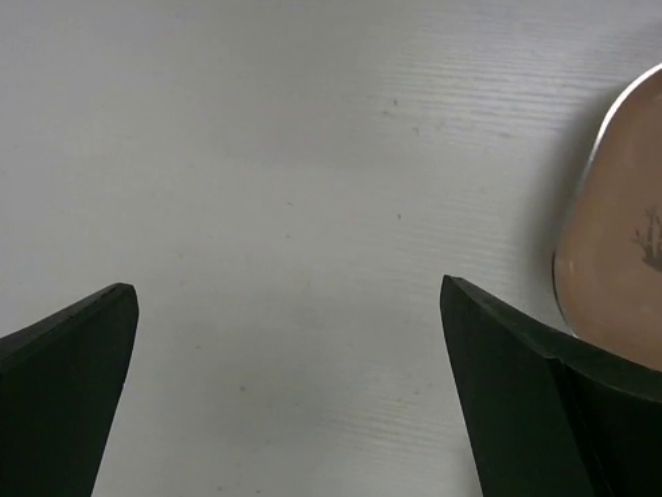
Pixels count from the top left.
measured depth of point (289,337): 29.3 centimeters.
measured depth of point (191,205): 29.4 centimeters.
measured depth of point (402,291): 28.0 centimeters.
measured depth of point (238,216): 29.0 centimeters.
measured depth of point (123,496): 32.0 centimeters.
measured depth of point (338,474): 29.7 centimeters.
